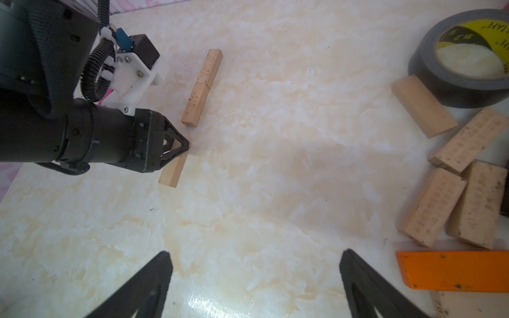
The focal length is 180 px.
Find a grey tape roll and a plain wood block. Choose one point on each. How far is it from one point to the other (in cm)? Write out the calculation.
Grey tape roll: pixel (462, 92), depth ≈ 19.5 cm
Plain wood block: pixel (425, 108), depth ≈ 21.0 cm
Difference across the image ≈ 2.9 cm
Depth difference = 21.0 - 19.5 = 1.5 cm
Straight-line distance = √(difference across the image² + depth difference²) = √(2.9² + 1.5²) = 3.3 cm
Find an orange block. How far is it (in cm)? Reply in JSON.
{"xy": [458, 270], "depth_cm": 16.1}
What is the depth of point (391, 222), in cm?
19.7
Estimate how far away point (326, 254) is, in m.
0.203
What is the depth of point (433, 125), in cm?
20.3
